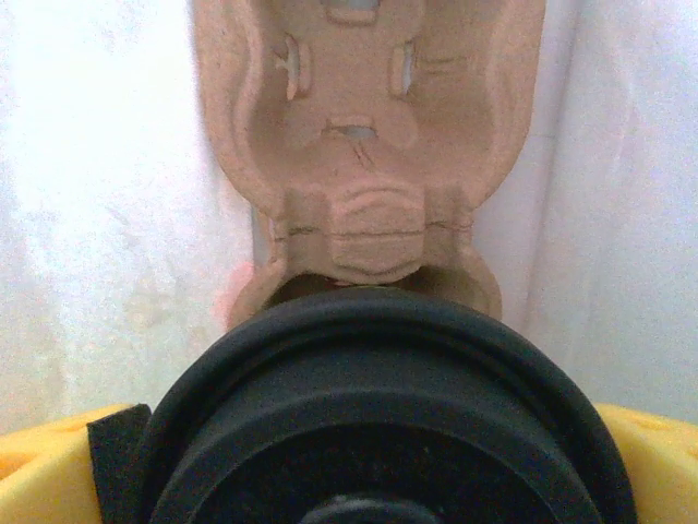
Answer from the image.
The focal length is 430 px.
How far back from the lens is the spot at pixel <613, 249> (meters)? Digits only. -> 0.188
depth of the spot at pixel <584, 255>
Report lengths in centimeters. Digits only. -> 19.0
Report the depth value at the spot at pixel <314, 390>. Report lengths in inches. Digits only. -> 2.4
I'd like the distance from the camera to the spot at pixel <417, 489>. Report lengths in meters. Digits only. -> 0.061
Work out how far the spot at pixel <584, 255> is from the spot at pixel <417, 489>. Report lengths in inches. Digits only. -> 6.5
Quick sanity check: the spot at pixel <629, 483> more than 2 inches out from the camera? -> Yes
